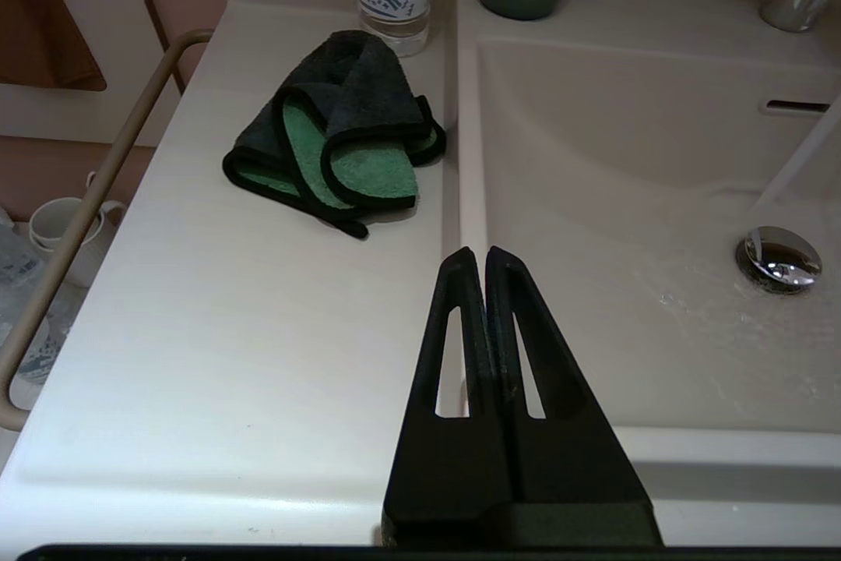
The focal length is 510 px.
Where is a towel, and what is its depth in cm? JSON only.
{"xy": [336, 139], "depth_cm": 33.6}
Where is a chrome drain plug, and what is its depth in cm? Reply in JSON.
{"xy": [779, 263], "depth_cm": 43.4}
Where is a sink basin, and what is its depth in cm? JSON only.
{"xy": [634, 160], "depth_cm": 47.5}
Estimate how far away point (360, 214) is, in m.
0.346
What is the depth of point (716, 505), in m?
0.255
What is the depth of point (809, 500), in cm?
25.2
